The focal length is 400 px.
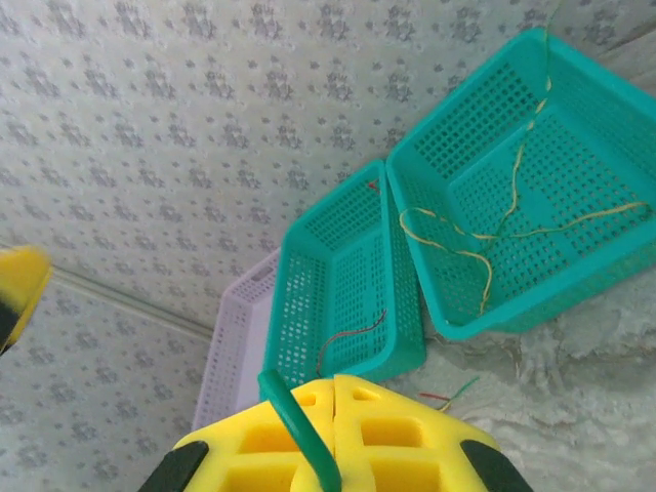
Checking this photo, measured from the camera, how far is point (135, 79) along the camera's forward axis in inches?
22.57

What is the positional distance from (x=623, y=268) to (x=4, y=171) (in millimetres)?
919

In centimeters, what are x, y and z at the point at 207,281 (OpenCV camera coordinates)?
(-28.4, 8.1, 93.1)

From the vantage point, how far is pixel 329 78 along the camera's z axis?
0.569 metres

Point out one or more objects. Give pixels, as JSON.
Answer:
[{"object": "green cable", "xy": [302, 436]}]

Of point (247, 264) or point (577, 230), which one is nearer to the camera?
point (577, 230)

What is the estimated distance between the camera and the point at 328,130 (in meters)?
0.633

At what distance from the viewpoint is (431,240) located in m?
0.502

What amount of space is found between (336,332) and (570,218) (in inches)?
15.39

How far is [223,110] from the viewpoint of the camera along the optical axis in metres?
0.608

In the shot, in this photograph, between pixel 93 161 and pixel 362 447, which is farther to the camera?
pixel 93 161

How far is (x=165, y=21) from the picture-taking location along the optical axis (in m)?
0.516

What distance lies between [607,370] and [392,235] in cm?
27.3

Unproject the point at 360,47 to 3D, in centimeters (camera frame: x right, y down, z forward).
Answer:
(4.2, -26.8, 53.7)

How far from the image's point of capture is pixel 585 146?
1.580 feet

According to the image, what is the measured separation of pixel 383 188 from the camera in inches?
23.26

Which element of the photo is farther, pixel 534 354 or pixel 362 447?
pixel 534 354

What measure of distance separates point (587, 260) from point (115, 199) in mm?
752
